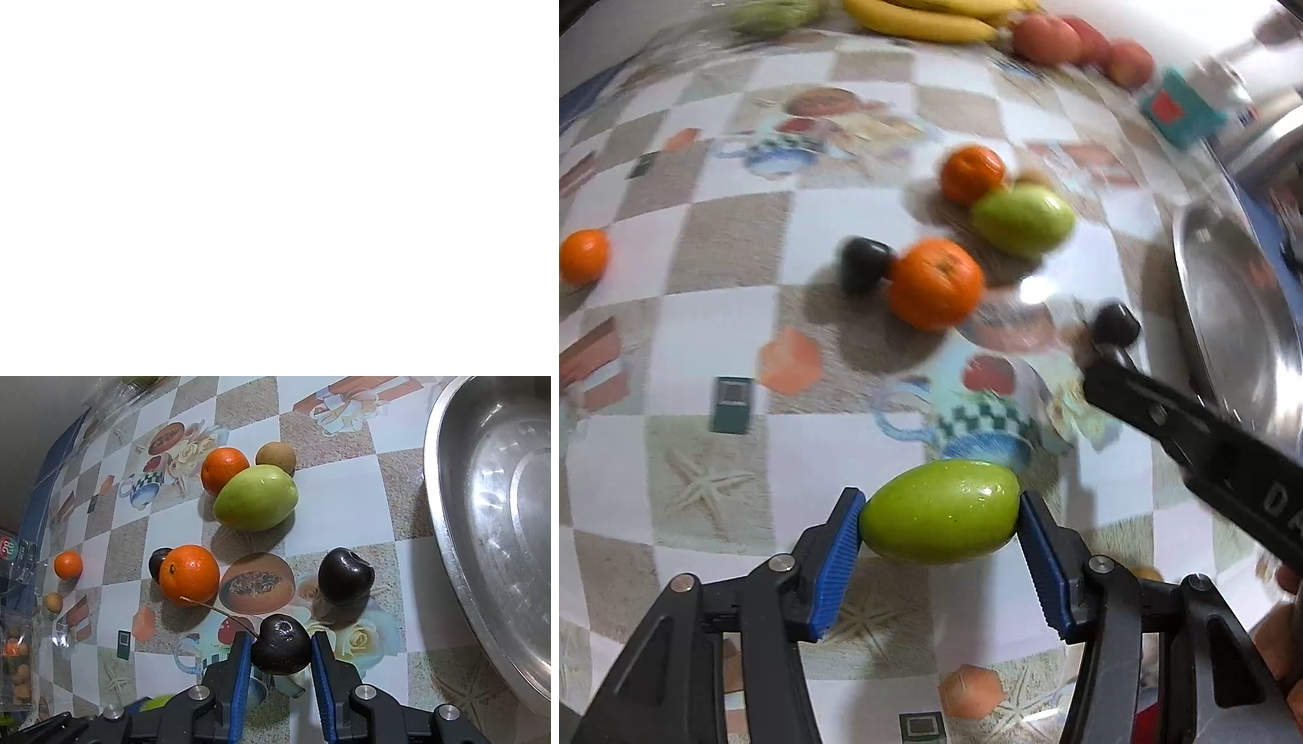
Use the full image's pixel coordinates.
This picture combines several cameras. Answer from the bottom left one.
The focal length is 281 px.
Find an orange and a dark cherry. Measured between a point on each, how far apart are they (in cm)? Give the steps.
Orange: at (190, 575), depth: about 16.3 cm
Dark cherry: at (281, 642), depth: about 11.6 cm
Difference in the image plane: about 6.0 cm
Depth difference = 16.3 - 11.6 = 4.7 cm
Distance = sqrt(difference in the image plane^2 + depth difference^2) = sqrt(6.0^2 + 4.7^2) = 7.6 cm
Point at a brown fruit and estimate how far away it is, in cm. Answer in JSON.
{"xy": [276, 458], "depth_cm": 17.1}
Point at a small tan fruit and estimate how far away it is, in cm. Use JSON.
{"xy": [53, 601], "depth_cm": 26.9}
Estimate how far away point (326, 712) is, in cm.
7.7
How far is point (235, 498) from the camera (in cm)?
15.8
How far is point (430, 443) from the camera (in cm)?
12.1
